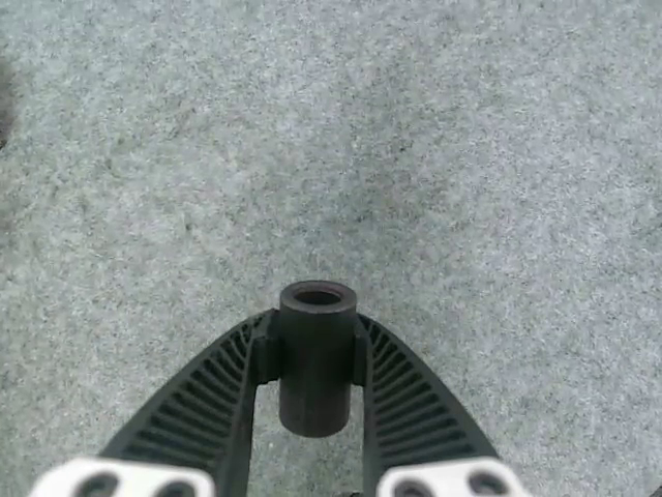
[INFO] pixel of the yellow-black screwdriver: not in the image
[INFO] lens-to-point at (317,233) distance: 29.0 centimeters
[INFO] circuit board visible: nope
